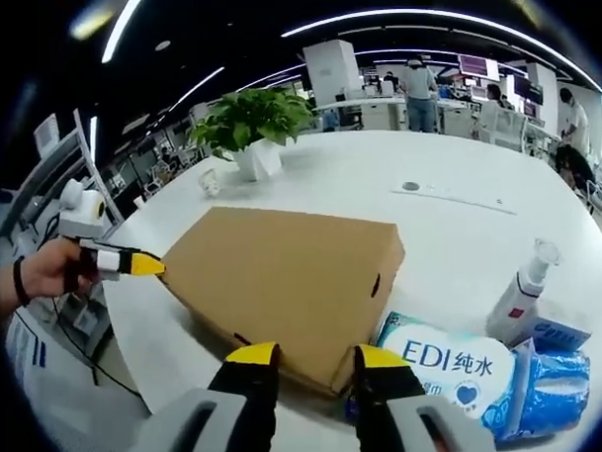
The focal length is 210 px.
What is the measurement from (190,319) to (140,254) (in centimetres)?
12.6

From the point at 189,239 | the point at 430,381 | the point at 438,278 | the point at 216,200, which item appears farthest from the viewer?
the point at 216,200

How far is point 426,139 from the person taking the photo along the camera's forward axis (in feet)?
2.231

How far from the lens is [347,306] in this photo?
12.2cm

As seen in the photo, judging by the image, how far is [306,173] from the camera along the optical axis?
60.2cm

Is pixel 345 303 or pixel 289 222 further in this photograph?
pixel 289 222

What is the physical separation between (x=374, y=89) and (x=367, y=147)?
16.131ft

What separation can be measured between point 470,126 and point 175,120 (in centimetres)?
717.9

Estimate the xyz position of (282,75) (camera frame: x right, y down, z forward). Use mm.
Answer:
(-654, -4612, 5142)

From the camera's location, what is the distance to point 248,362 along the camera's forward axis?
0.081 m

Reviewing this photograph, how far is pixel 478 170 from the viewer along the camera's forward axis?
40.8 centimetres

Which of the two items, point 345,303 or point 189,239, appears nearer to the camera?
point 345,303

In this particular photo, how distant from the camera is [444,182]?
1.293 ft

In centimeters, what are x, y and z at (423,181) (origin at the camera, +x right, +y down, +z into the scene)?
(27.9, -11.0, 41.5)

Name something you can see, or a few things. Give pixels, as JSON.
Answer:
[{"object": "pump bottle", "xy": [522, 289]}]

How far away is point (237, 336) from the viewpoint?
0.134 m

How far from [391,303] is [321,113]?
13.299ft

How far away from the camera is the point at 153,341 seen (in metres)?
0.245
